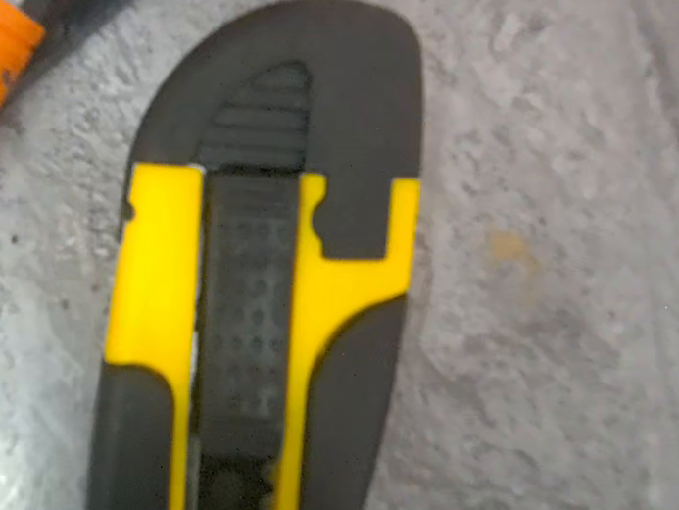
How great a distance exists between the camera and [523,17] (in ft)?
0.34

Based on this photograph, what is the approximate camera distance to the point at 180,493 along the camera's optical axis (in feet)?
0.26

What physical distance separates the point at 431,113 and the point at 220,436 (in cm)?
5.5

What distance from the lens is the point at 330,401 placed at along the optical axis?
0.269ft

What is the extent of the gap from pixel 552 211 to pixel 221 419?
2.35 inches

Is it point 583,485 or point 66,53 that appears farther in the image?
point 583,485

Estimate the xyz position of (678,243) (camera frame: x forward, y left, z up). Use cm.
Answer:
(11.3, -4.9, 0.2)

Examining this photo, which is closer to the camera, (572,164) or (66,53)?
(66,53)

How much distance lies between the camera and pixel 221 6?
9.5 centimetres

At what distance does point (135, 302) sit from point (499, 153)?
60 mm

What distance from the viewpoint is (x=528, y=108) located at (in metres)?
0.11

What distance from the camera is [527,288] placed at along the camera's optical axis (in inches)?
4.28

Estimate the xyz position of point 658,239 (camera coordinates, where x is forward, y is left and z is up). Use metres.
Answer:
(0.113, -0.046, 0.003)

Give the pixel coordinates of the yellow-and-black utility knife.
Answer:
(260, 241)

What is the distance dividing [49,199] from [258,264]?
3.6 cm

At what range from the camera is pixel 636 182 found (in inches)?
4.37

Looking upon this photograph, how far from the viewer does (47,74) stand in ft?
0.29
